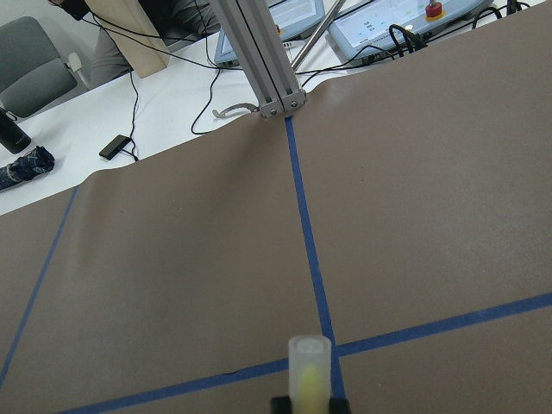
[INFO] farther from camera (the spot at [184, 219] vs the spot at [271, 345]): the spot at [184, 219]
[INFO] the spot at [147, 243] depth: 52.8 centimetres
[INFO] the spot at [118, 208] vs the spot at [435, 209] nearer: the spot at [435, 209]
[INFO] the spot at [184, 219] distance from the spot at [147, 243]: 5.8 centimetres
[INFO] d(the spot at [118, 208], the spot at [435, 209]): 45.3 centimetres
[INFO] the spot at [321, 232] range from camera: 42.9 centimetres
